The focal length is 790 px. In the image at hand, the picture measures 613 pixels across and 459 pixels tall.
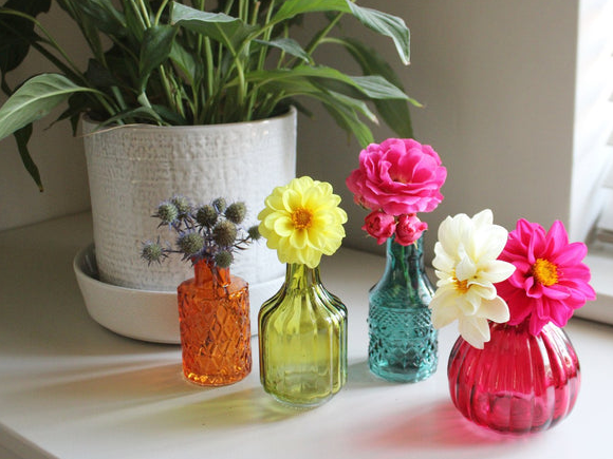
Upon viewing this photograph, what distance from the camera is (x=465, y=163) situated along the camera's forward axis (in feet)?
3.15

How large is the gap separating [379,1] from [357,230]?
308 millimetres

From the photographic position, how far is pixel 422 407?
684 millimetres

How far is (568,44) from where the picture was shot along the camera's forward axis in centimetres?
84

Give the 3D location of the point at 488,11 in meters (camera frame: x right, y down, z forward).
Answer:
(0.21, -0.25, 0.89)

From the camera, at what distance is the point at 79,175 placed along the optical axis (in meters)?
1.23

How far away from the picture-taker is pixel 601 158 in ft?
3.17

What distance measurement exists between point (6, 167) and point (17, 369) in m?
0.46

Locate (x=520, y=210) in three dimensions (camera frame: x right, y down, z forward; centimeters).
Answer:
(25, -2, 93)

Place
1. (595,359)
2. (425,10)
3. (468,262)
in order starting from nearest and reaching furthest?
1. (468,262)
2. (595,359)
3. (425,10)

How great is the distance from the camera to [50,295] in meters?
0.94

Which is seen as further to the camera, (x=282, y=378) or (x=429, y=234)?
(x=429, y=234)

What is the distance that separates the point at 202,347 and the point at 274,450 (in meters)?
0.14

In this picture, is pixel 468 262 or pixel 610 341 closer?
pixel 468 262

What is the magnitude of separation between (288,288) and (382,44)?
0.44m

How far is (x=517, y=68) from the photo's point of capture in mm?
886

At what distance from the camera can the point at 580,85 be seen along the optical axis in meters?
0.85

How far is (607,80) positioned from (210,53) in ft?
1.57

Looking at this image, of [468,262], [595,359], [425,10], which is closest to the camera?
[468,262]

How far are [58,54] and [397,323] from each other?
69 cm

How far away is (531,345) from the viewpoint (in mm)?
610

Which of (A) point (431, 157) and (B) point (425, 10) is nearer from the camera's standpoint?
(A) point (431, 157)

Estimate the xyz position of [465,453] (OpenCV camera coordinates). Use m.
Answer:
(0.12, 0.18, 0.62)
